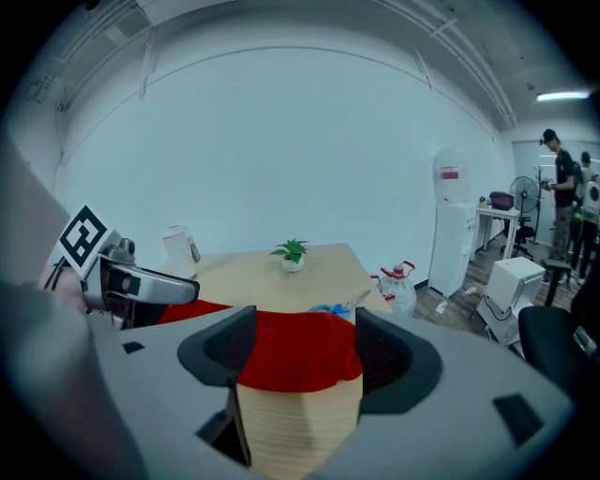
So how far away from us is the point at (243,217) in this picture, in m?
0.76 m
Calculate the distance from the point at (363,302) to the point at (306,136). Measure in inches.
34 in
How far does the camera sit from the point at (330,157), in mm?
764 mm
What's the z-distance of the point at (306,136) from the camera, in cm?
71 cm
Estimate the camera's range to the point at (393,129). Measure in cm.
77 cm
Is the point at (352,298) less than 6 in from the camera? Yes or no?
No
